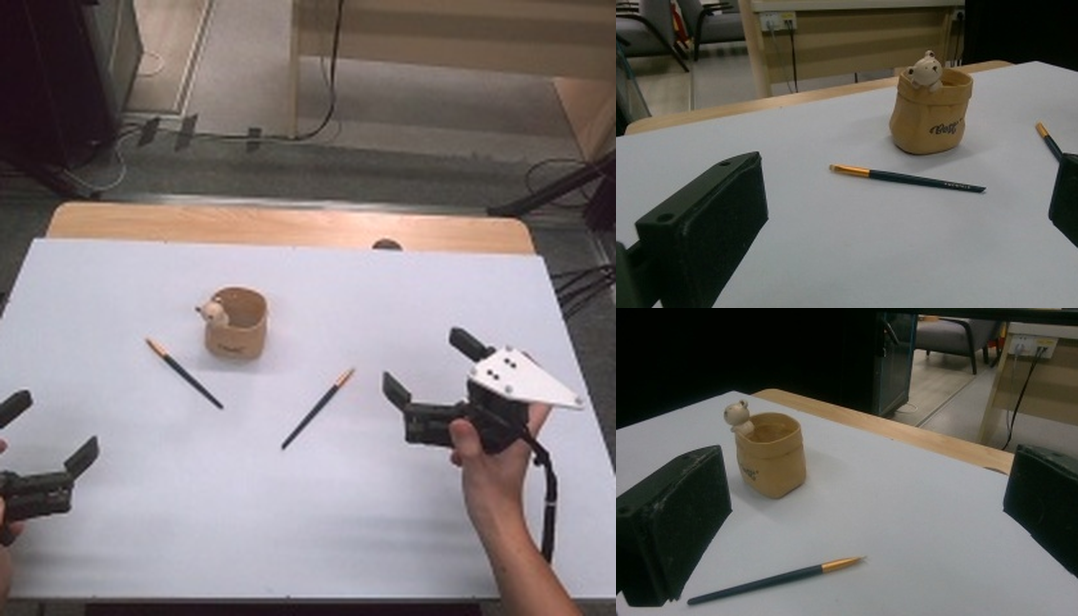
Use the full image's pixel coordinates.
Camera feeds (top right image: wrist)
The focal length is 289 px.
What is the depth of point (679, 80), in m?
2.66
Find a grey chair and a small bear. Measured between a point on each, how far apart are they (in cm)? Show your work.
Grey chair: pixel (711, 21), depth ≈ 316.4 cm
Small bear: pixel (926, 71), depth ≈ 26.2 cm
Gap across the image ≈ 237.7 cm
Depth gap = 316.4 - 26.2 = 290.2 cm
Distance = sqrt(gap across the image^2 + depth gap^2) = sqrt(237.7^2 + 290.2^2) = 375.1 cm
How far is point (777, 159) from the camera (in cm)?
30.5
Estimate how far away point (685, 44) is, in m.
3.48
